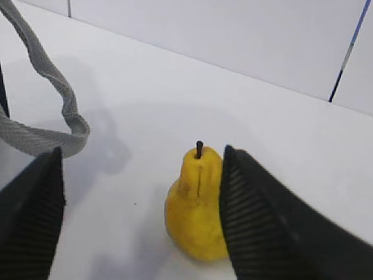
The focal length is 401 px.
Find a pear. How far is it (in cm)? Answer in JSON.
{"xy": [197, 201], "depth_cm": 27.7}
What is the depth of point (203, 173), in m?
0.270
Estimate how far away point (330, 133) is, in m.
0.431
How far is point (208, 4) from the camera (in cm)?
51.5
